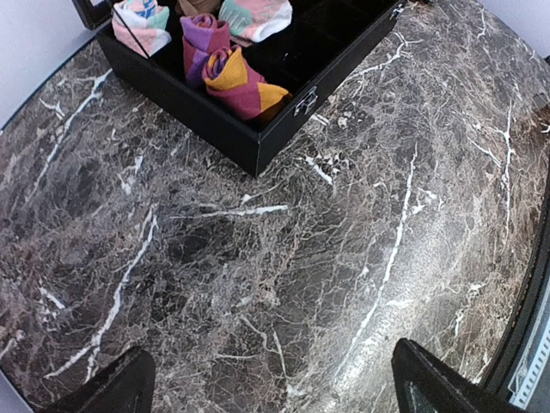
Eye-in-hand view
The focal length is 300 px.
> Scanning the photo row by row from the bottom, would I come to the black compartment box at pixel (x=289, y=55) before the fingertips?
No
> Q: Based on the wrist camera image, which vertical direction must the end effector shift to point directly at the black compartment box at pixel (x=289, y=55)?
Up
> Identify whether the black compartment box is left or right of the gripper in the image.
Right
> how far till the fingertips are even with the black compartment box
30.3 cm
